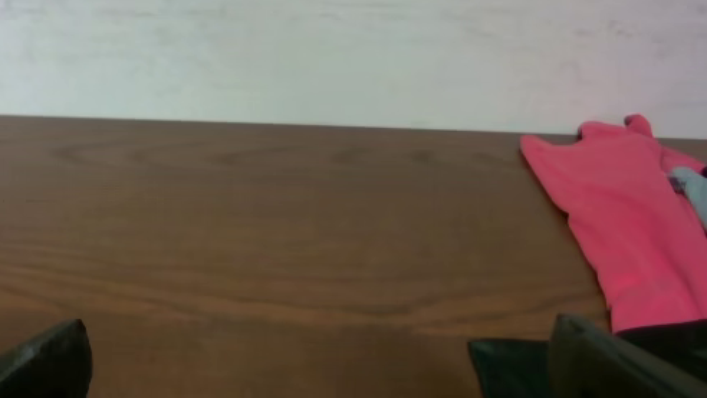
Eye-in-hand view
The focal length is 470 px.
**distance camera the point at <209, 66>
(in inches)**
22.0

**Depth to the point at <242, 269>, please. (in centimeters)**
36.4

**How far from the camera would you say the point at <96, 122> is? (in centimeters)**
58.5

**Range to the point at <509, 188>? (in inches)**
19.3

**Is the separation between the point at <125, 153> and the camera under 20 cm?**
no

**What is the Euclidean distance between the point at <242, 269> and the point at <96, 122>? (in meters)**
0.369

